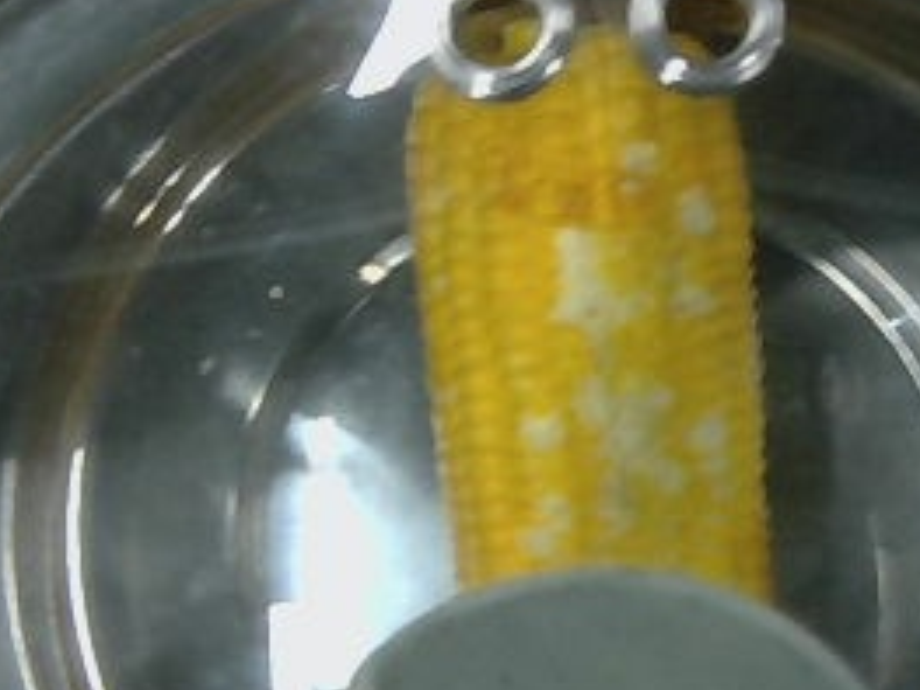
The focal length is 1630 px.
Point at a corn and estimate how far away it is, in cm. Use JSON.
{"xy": [582, 204], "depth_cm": 23.0}
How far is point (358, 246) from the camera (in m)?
0.283
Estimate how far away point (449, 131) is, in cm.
23.6
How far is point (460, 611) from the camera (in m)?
0.166
